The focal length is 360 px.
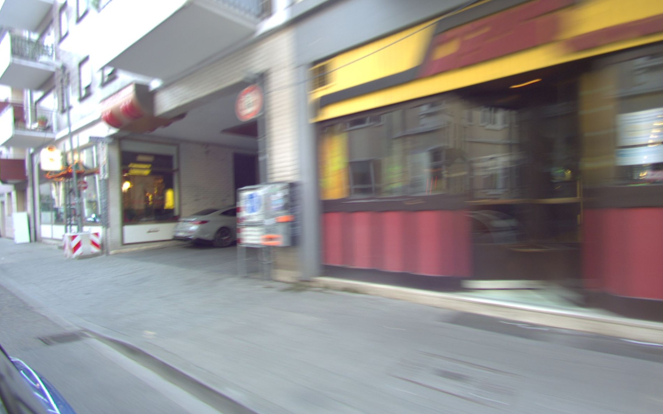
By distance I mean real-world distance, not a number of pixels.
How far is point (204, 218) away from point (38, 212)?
11.5 meters

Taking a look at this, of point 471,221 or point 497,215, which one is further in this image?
point 497,215

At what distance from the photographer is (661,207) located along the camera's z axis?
3.29m

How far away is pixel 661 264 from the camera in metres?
3.28

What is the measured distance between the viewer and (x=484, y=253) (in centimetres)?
463

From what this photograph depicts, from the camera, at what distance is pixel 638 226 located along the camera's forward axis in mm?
3384

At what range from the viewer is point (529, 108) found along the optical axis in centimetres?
477

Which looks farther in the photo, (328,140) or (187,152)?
(187,152)

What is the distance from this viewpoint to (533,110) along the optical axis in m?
4.55

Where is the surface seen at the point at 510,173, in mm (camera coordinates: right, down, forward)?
(2662, -491, 5362)

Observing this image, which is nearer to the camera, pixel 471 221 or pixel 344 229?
pixel 471 221

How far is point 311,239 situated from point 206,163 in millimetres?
9995

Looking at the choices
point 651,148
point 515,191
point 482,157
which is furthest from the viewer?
point 482,157

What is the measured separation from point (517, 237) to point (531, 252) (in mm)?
758

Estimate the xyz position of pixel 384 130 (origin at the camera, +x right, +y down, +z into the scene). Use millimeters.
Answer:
(1043, -1470, 7154)

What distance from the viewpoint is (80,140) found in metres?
13.2

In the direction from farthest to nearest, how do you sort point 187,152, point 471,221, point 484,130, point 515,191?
point 187,152
point 484,130
point 515,191
point 471,221

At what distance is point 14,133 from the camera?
14.0 m

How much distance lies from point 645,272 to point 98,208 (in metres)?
14.6

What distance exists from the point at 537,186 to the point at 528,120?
2.68 feet

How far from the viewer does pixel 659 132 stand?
3.28 meters

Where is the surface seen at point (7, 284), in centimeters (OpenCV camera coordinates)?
(-764, 178, 846)

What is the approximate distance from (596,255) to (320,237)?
12.0ft
